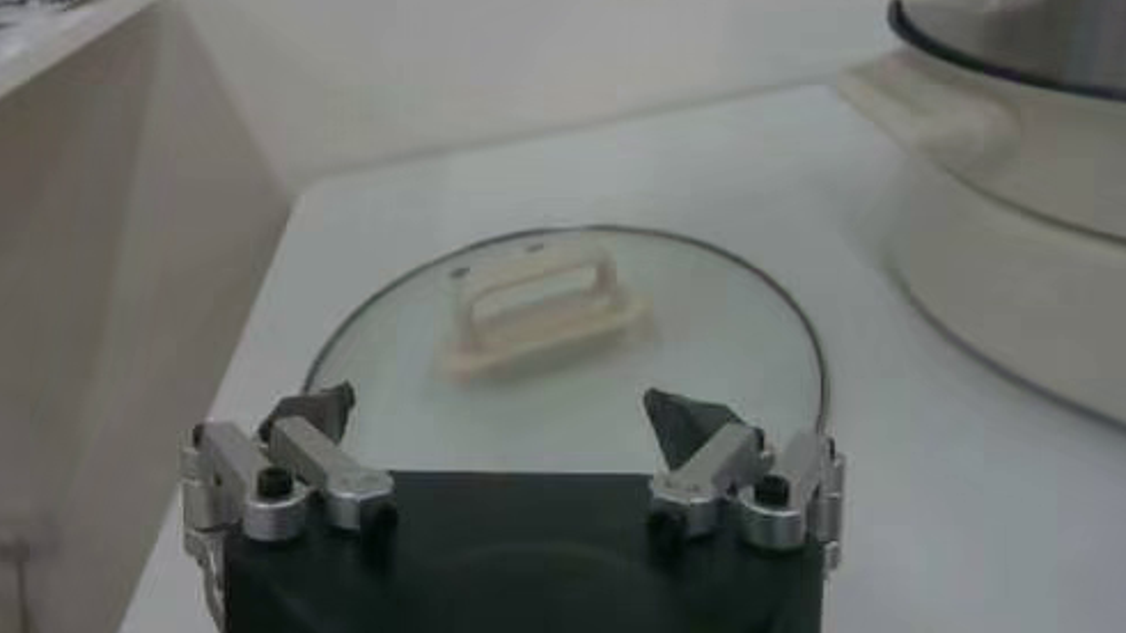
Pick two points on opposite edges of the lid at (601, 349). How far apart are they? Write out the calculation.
Physical span ≈ 28.3 cm
Edges: (324, 349), (819, 349)
Apparent span = 819 - 324 = 495 px
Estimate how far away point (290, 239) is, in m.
0.612
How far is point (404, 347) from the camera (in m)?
0.455
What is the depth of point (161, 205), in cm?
71.8
